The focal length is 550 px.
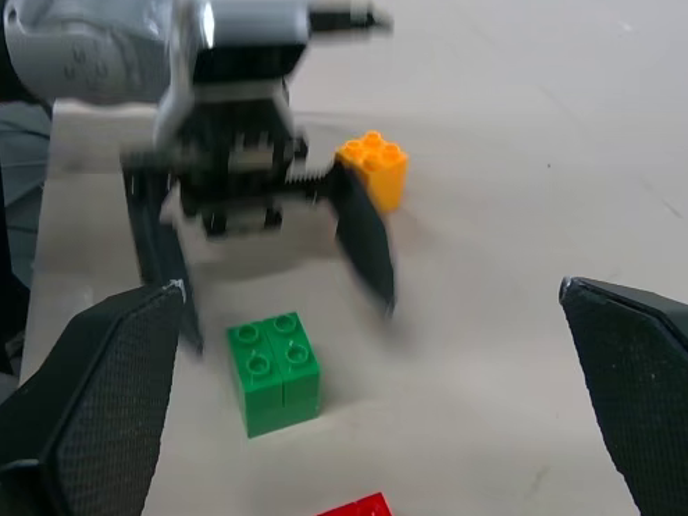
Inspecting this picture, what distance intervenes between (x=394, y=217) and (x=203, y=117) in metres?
0.14

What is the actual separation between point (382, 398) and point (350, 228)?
0.251 ft

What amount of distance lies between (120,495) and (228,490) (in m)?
0.15

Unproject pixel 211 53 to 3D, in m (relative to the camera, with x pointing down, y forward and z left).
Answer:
(-0.068, 0.179, 0.044)

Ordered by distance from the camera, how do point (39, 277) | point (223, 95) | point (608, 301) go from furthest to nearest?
point (39, 277)
point (223, 95)
point (608, 301)

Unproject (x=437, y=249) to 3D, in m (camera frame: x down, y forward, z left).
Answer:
(-0.005, 0.311, -0.052)

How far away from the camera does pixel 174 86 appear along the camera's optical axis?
213 millimetres

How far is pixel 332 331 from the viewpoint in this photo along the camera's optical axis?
26.5 centimetres

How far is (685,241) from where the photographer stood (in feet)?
1.12

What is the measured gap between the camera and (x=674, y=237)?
1.121 feet

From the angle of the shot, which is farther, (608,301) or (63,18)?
(63,18)

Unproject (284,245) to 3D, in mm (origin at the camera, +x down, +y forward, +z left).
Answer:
(-7, 300, 33)

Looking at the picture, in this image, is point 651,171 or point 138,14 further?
point 651,171

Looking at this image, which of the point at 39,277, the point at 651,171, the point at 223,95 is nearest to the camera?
the point at 223,95

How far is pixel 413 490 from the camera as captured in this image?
0.22 metres

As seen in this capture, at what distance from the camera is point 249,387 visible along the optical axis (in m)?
0.20

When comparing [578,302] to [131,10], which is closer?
[578,302]

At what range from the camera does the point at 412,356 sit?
25.9 cm

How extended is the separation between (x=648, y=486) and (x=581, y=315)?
1.12 inches

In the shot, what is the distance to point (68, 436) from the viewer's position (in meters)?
0.06

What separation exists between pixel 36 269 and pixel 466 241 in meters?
0.23

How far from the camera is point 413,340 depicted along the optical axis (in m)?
0.27

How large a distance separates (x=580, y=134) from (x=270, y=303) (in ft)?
0.94
